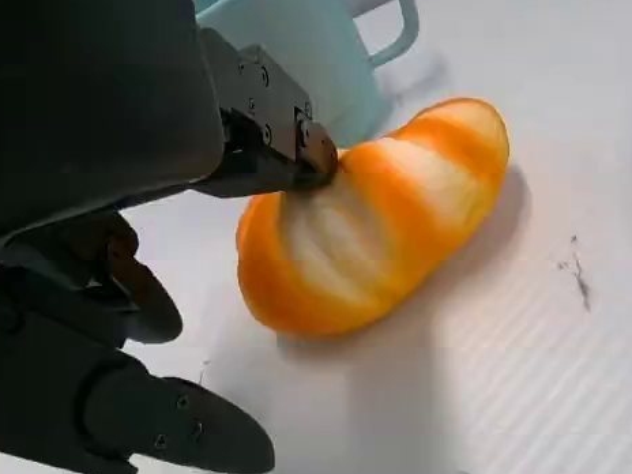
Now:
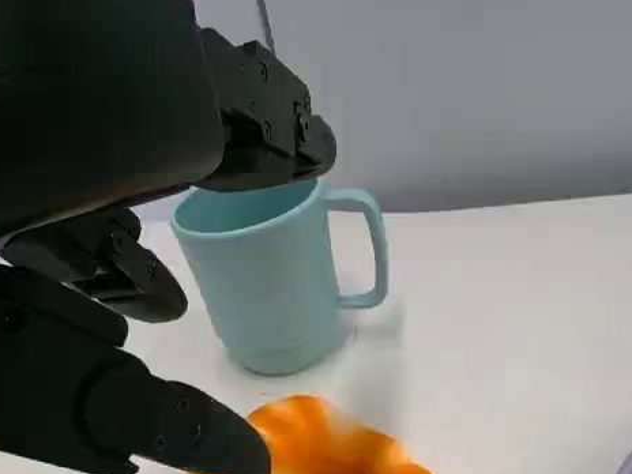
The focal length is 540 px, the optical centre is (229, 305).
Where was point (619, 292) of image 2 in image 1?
out of view
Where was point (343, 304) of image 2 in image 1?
[376, 61]
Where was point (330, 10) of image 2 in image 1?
out of view
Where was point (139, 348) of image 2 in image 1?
[187, 214]
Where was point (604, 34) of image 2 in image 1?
out of view
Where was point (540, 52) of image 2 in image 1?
out of view
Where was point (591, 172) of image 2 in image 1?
out of view
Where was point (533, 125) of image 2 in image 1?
out of view
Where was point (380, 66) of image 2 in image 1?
out of view
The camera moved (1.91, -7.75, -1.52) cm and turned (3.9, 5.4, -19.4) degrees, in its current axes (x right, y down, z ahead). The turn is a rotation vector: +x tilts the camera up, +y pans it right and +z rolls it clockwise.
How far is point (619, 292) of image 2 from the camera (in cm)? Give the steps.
Same point in image 1: out of view, so can't triangulate
Estimated depth ≈ 29.2 cm
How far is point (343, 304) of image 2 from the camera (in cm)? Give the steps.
Same point in image 1: (376, 61)
Lens distortion: small
Corrected for the turn = (376, 61) rotated by (-3.9, -5.4, 19.4) degrees = (383, 160)
Shift in y = 160 - 304 = -144 px
Pixels from centre = 160 - 305 = -145 px
Depth = (focal length × move down - pixels from centre × move ahead) / shift = (540 × (-7.75) - (-145) × (-1.52)) / (-144) = (-4185 - 220.4) / (-144) = -4405.4 / (-144) = 30.6 cm
